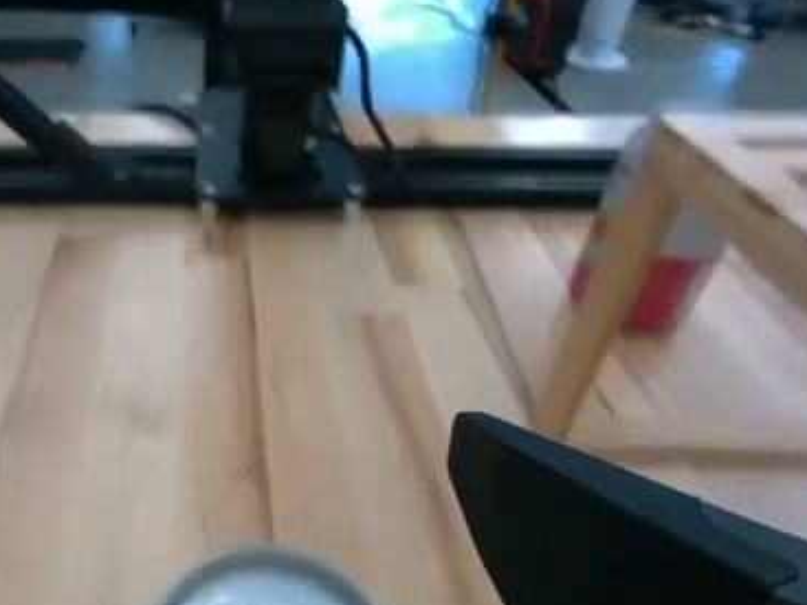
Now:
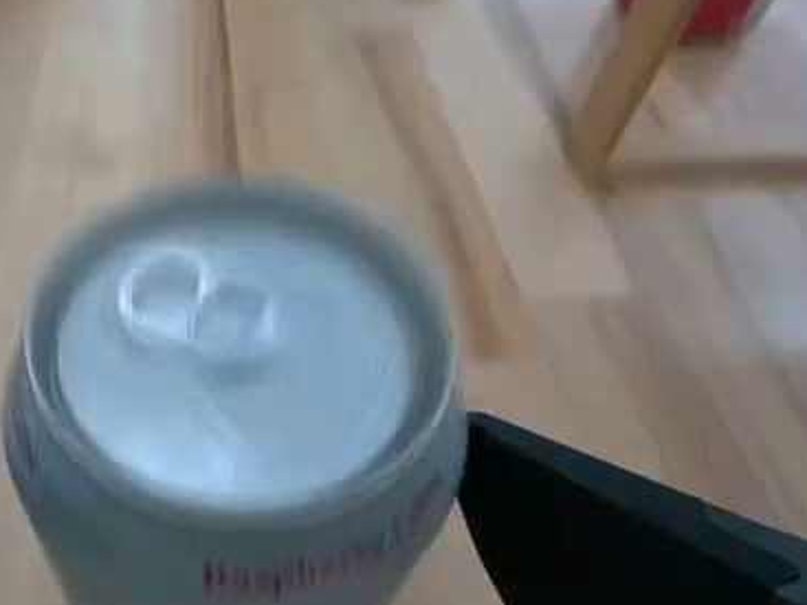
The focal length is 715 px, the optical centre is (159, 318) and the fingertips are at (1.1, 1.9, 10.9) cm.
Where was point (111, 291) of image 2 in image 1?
out of view
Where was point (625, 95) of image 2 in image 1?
[576, 384]
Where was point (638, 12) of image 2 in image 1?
[584, 312]
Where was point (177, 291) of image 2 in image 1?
out of view
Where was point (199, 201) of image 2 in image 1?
[249, 557]
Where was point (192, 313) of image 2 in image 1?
out of view
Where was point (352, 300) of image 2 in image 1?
out of view
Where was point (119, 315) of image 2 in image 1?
out of view
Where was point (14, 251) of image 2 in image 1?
[78, 500]
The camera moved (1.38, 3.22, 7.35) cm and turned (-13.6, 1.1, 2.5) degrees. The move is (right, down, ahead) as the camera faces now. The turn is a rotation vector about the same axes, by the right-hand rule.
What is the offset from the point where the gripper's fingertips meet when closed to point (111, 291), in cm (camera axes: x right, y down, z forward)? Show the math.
In image 1: out of view, so can't triangulate
Depth by eye ~ 9.5 cm
Right of the camera = (x - centre x) * depth / focal length = (111 - 159) * 9.5 / 715 = -0.6 cm
Down from the camera = (y - centre y) * depth / focal length = (291 - 318) * 9.5 / 715 = -0.4 cm
From the fingertips = (right, down, depth) - fingertips = (-0.6, -0.4, 9.5) - (1.1, 1.9, 10.9) = (-1.7, -2.3, -1.4) cm
Would the fingertips close on that exact spot? no
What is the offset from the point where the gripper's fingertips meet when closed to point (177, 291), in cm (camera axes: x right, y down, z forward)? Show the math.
In image 1: out of view, so can't triangulate
Depth by eye ~ 9.4 cm
Right of the camera = (x - centre x) * depth / focal length = (177 - 159) * 9.4 / 715 = 0.2 cm
Down from the camera = (y - centre y) * depth / focal length = (291 - 318) * 9.4 / 715 = -0.4 cm
From the fingertips = (right, down, depth) - fingertips = (0.2, -0.4, 9.4) - (1.1, 1.9, 10.9) = (-0.9, -2.3, -1.5) cm
Would the fingertips close on that exact spot? no
